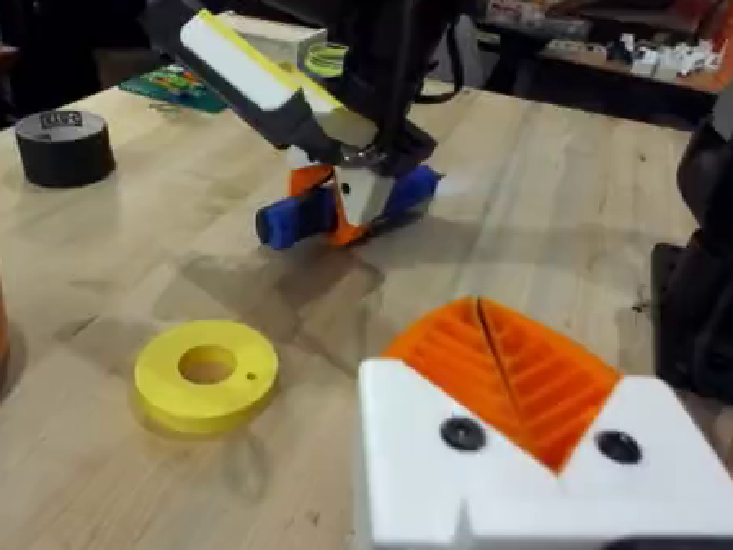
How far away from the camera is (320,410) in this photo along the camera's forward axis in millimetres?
369

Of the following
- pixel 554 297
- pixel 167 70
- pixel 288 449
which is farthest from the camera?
pixel 167 70

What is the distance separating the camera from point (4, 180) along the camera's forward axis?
563mm

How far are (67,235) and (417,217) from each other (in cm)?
32.0

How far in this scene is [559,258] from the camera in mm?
553

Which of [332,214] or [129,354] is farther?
[332,214]

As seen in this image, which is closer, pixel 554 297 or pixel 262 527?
pixel 262 527

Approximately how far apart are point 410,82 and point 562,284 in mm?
235

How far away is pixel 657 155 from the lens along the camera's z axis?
79.7 cm

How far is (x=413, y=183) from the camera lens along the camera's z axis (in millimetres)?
563

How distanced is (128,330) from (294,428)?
0.145m

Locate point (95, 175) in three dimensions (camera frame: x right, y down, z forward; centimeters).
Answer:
(-26.9, -9.9, 57.6)

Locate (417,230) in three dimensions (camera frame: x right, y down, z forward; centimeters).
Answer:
(4.7, -4.2, 56.8)

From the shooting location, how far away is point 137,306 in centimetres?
43.0

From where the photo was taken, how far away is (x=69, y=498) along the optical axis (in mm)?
298

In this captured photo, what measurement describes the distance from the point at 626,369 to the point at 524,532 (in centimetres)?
38.3

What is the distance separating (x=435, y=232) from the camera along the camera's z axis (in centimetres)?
56.9

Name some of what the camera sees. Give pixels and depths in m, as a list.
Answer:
- screwdriver (302, 216): 0.483 m
- yellow disc (206, 374): 0.377 m
- tabletop (59, 475): 0.308 m
